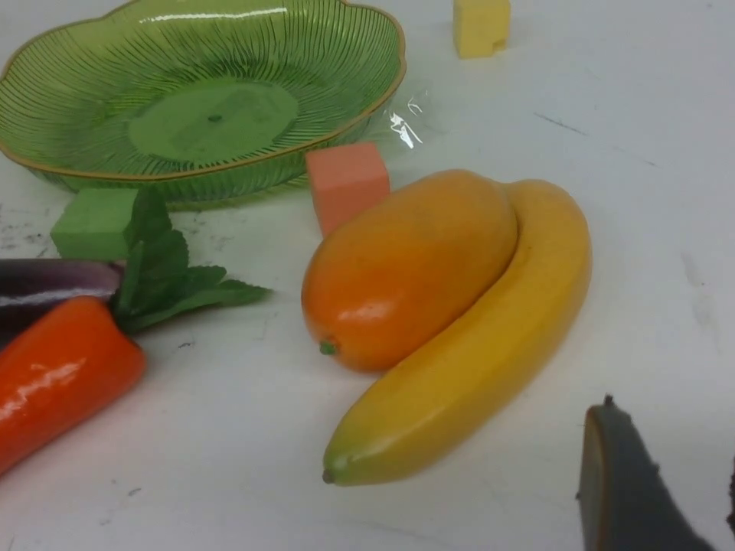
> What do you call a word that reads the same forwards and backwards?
It's called a palindrome.
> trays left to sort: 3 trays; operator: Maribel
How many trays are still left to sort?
3 trays
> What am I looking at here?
A white surface holds a mango-like fruit beside a banana, with a red pepper-like item, a dark purple item, green leaves, a few colored blocks and a green glassy dish around them.
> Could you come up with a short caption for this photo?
Colorful fruit, vegetables and blocks gathered around a green dish.
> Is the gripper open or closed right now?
It's hard to tell, because only a dark part of it shows near the lower right corner.
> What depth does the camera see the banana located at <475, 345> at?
About 24.2 cm.
